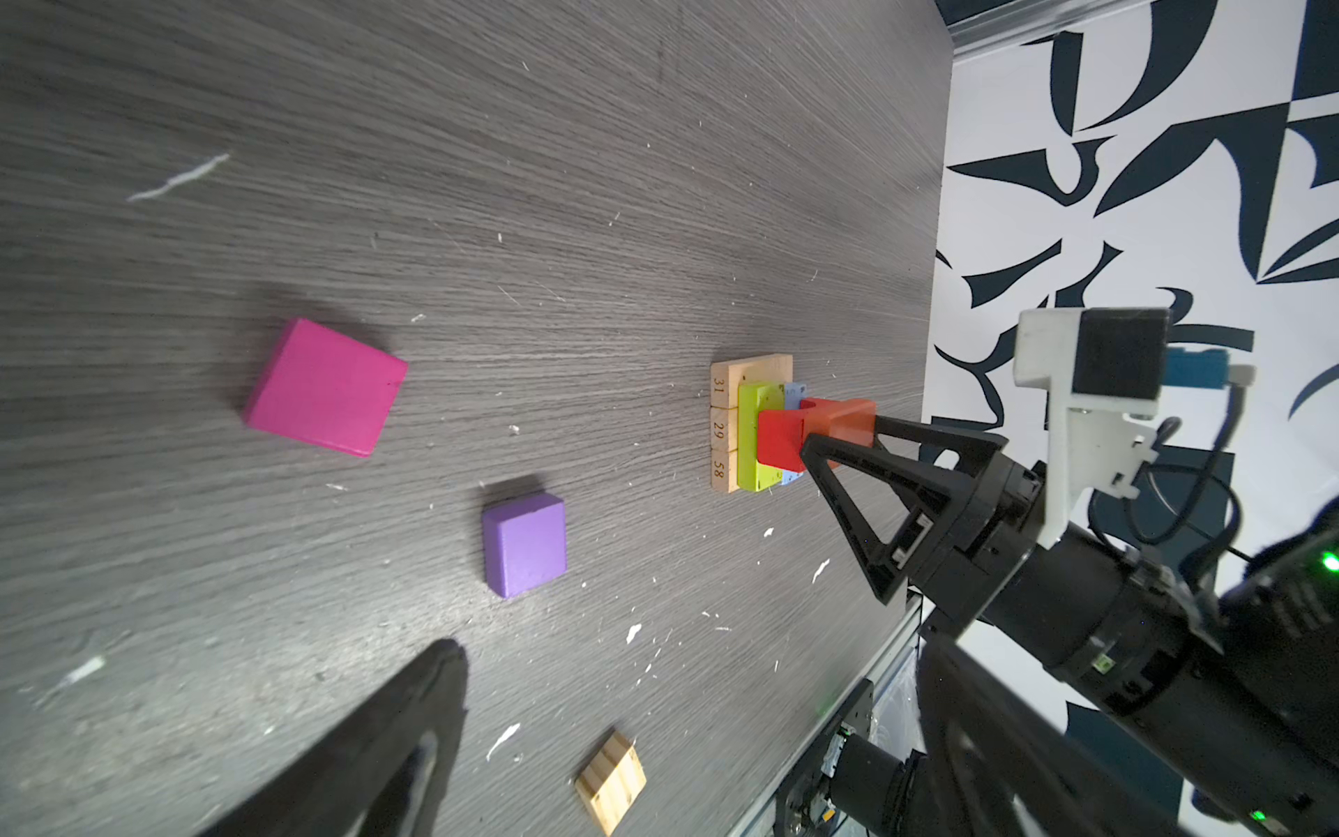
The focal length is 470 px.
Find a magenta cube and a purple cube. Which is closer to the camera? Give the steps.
Magenta cube: at (323, 396), depth ≈ 13.1 cm
Purple cube: at (523, 524), depth ≈ 18.1 cm
Comparison: 13.1 < 18.1
Closer to the camera: magenta cube
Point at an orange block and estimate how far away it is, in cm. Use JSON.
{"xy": [844, 420], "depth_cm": 25.3}
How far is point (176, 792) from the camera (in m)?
0.13
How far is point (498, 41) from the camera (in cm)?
17.2
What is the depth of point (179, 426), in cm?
12.1
